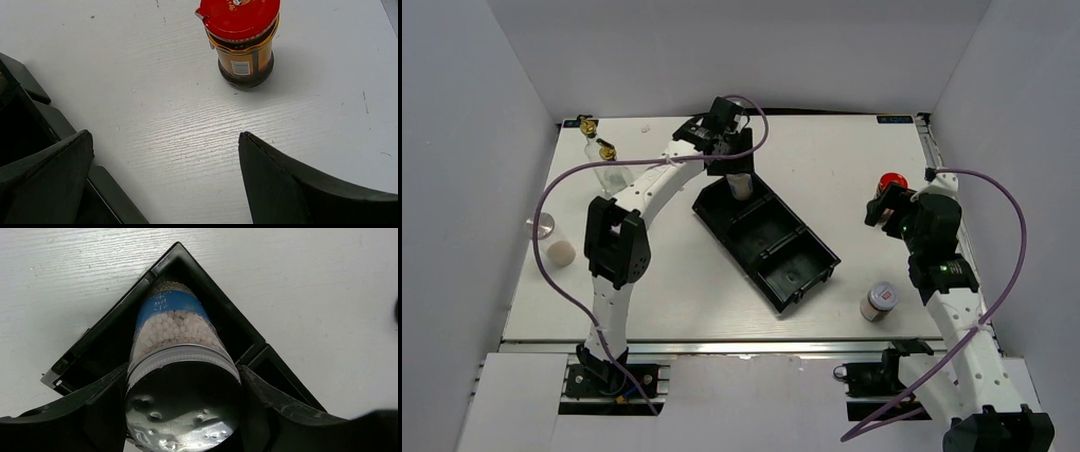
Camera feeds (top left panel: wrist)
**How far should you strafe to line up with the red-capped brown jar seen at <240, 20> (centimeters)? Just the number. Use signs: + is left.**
-5.7

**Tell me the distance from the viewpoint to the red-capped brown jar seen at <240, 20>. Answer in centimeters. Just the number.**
22.0

